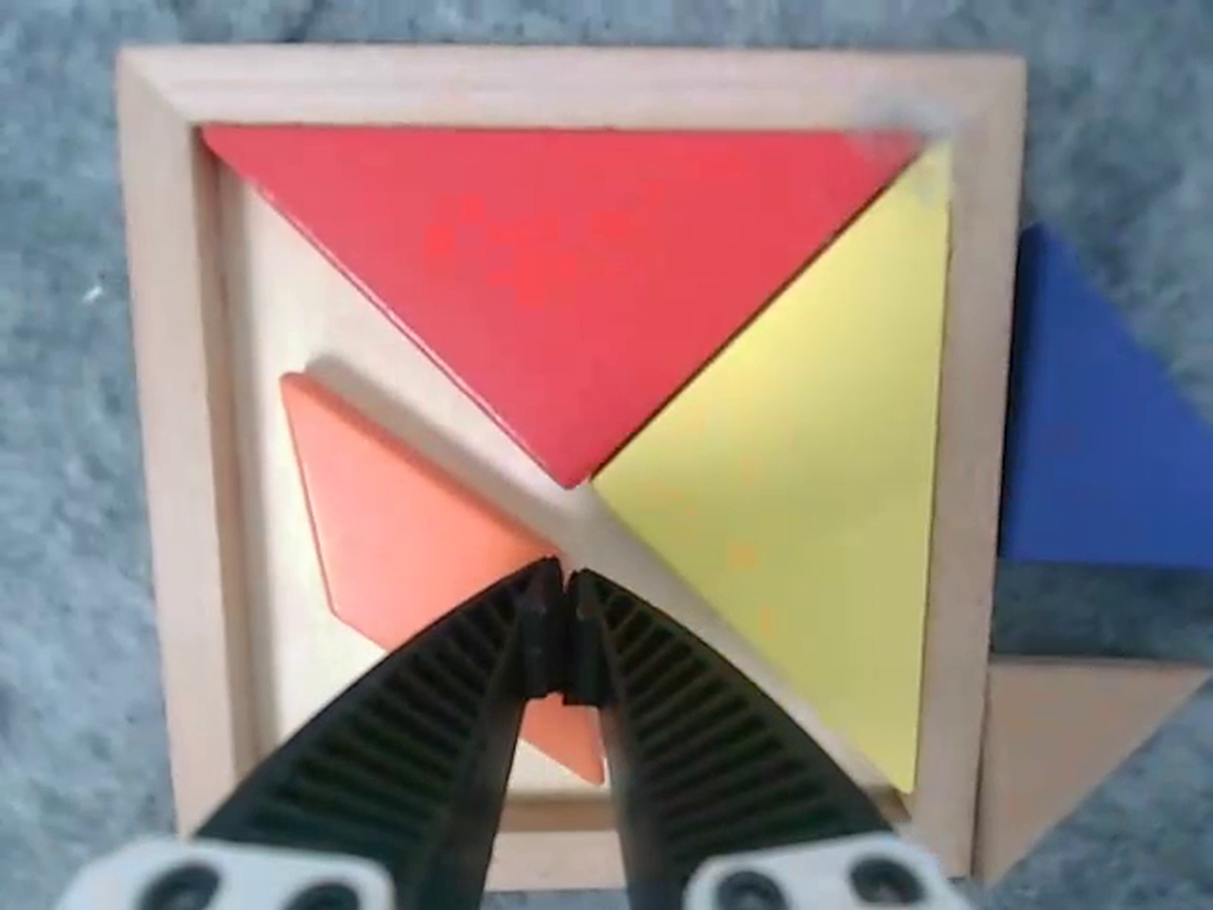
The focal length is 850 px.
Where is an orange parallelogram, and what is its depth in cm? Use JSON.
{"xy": [387, 522], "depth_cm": 12.7}
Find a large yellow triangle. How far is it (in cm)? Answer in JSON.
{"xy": [817, 514], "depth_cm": 12.5}
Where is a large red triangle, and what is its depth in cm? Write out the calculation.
Location: (569, 264)
Edges: (559, 480), (562, 131)
Apparent size = √((562 - 559)² + (480 - 131)²) = 349 px
Actual size ≈ 4.8 cm
Depth = focal length × actual size / apparent size = 850 × 4.8 / 349 = 11.7 cm
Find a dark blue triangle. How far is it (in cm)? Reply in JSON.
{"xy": [1100, 455], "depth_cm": 12.4}
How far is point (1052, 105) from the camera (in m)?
0.123
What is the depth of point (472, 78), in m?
0.114
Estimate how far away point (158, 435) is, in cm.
12.1
